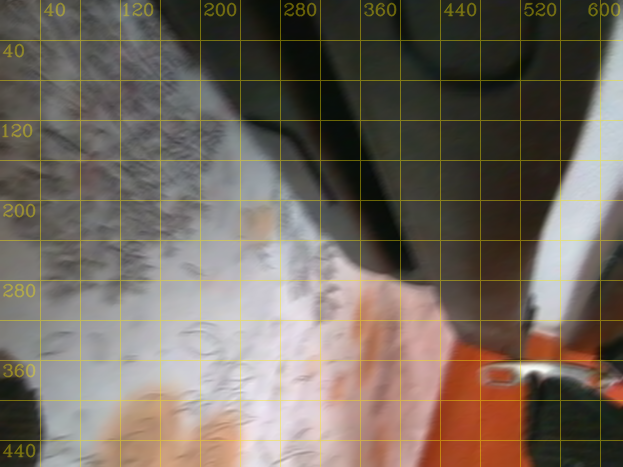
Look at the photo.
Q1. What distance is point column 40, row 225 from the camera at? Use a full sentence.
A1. The camera is separated from point column 40, row 225 by 0.090 m.

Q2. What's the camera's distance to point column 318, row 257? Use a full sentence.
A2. The estimated depth of point column 318, row 257 from the camera is 0.215 m.

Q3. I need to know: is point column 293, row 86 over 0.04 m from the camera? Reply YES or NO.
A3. YES

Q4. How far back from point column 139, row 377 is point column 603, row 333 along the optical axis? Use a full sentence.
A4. Relative to the camera, point column 603, row 333 is deeper than point column 139, row 377 by 0.049 m.

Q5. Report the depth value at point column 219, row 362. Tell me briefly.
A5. Point column 219, row 362 sits 0.159 m from the camera.

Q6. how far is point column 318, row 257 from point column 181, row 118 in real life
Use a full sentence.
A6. The estimated distance from point column 318, row 257 to point column 181, row 118 is 0.106 m.

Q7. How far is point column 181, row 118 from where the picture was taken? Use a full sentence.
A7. The camera sees point column 181, row 118 at a depth of 0.120 m.

